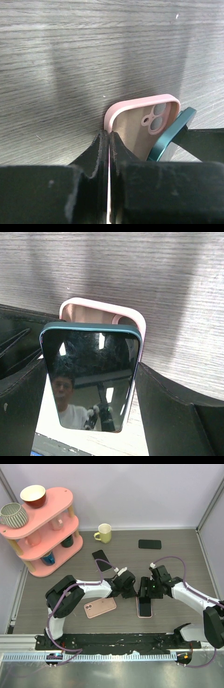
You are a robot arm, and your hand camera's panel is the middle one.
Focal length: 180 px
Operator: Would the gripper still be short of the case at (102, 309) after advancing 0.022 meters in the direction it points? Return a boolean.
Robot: True
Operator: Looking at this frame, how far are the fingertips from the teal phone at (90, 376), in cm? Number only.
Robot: 1.1
